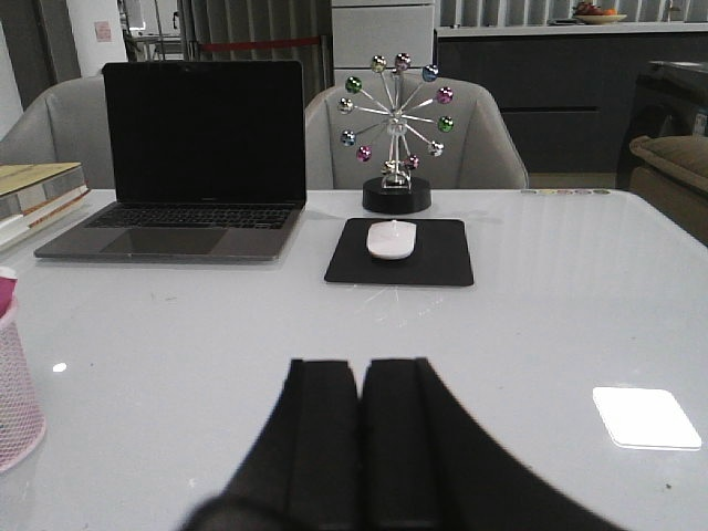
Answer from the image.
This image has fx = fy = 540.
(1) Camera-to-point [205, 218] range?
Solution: It's 77.4 cm away.
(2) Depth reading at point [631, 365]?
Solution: Roughly 44.8 cm.
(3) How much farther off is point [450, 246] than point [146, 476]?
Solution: Close to 33.3 cm.
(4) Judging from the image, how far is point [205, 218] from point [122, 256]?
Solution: My estimate is 14.3 cm.
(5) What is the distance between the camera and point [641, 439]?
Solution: Roughly 37.1 cm from the viewpoint.
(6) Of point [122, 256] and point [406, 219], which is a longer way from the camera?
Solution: Point [406, 219] lies farther out.
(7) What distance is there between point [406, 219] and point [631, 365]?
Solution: My estimate is 39.2 cm.
